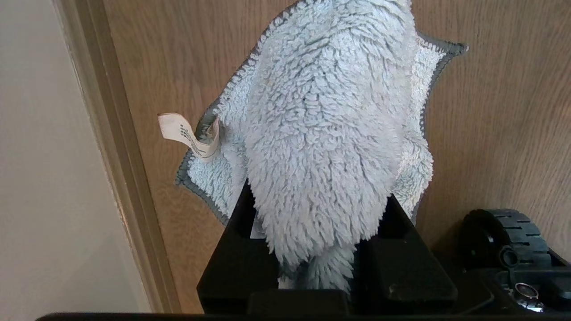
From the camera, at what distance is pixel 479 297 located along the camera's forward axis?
1.104ft

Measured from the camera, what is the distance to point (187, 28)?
0.41 m

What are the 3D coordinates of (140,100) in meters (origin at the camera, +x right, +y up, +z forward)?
(-0.226, 0.101, 0.455)

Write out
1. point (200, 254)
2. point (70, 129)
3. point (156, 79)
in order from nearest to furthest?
1. point (70, 129)
2. point (156, 79)
3. point (200, 254)

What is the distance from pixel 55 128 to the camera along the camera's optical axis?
33.7 cm

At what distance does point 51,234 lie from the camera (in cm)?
33.2

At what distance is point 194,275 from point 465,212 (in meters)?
0.54

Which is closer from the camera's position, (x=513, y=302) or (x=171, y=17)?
(x=513, y=302)

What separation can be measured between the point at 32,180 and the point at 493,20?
0.61 metres

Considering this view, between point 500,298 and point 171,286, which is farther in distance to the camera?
point 171,286

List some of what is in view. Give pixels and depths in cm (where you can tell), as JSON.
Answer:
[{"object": "skirting board", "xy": [116, 147], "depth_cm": 42.6}, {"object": "cloth", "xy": [320, 133]}]

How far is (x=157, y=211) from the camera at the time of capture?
54.1 cm

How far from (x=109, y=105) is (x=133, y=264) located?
273 millimetres

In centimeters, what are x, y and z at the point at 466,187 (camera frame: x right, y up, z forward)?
(32.3, -4.0, 51.4)

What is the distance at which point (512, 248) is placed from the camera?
399 millimetres

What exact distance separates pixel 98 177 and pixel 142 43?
0.20m

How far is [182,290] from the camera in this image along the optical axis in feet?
2.04

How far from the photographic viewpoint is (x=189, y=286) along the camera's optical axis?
0.61 m
